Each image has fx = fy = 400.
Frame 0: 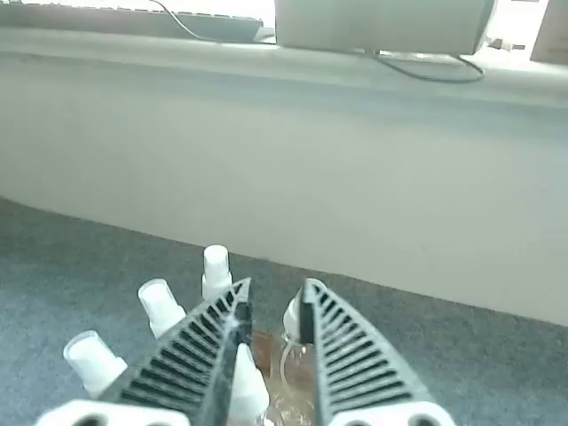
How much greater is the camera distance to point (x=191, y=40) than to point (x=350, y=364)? 32.2 centimeters.
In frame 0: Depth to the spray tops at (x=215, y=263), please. 28.7 centimeters.
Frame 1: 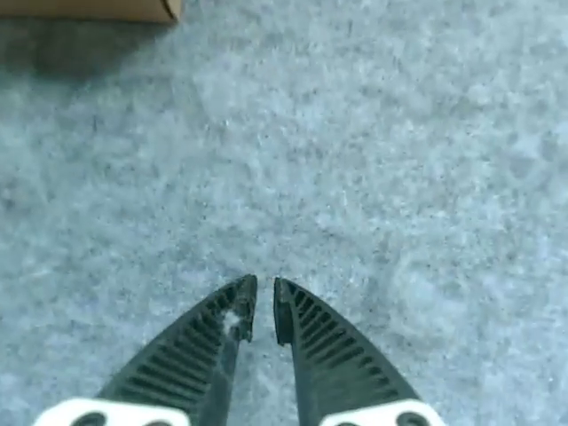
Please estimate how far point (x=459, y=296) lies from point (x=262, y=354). 6.9 centimeters.
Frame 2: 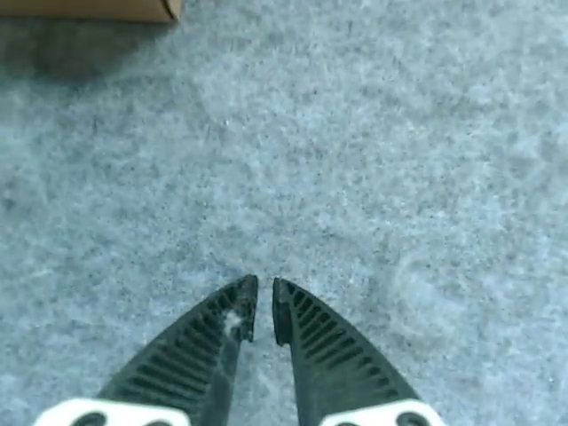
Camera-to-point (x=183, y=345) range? 9.2 centimeters.
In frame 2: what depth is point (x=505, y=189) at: 14.0 centimeters.
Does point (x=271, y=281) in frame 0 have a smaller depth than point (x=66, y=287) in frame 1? No.
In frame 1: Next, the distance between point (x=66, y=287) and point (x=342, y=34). 13.3 centimeters.
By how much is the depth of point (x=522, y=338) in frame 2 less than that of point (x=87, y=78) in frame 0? 35.8 centimeters.
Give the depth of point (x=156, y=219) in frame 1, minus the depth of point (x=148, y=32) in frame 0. -28.5 centimeters.
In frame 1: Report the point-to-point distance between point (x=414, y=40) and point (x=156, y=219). 11.4 centimeters.
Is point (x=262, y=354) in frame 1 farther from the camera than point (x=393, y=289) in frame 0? No.
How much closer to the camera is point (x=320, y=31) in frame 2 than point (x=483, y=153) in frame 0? 23.7 centimeters.
